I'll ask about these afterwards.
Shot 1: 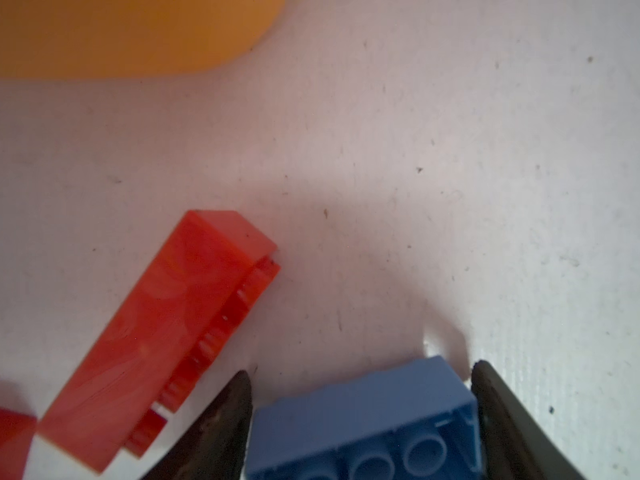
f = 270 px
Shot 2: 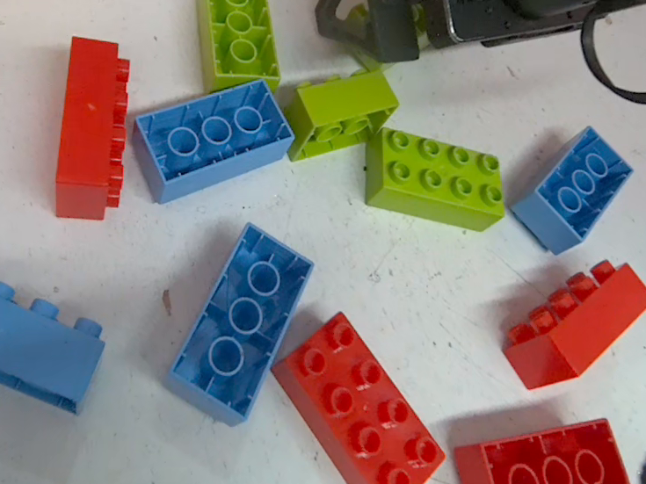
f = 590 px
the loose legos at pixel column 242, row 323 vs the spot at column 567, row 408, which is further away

spot at column 567, row 408

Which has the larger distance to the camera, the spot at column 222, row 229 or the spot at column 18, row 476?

spot at column 222, row 229

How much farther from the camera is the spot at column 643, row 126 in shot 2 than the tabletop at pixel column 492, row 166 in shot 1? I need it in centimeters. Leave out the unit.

30.1

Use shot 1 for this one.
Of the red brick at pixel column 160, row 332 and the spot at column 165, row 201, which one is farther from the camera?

spot at column 165, row 201

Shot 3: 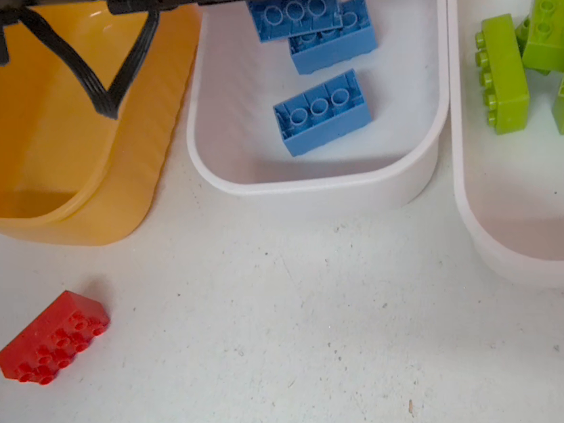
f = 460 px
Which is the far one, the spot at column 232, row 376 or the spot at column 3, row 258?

spot at column 3, row 258

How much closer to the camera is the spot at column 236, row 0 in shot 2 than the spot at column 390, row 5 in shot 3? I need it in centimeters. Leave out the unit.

9.2

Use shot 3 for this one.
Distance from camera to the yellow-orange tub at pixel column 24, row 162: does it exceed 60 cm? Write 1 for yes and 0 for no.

0

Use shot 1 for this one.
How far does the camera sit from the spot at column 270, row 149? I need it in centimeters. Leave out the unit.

9.2

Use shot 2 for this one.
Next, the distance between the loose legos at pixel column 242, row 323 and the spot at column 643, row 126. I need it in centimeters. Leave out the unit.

29.4

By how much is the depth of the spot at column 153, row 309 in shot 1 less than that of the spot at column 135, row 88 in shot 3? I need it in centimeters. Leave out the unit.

28.7

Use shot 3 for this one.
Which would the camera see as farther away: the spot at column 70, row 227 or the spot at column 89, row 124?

spot at column 89, row 124

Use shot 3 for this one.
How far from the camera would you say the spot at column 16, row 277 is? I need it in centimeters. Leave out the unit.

41.1

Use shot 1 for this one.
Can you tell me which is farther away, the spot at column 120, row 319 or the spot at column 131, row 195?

spot at column 131, row 195

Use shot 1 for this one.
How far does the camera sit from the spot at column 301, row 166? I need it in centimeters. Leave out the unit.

9.2

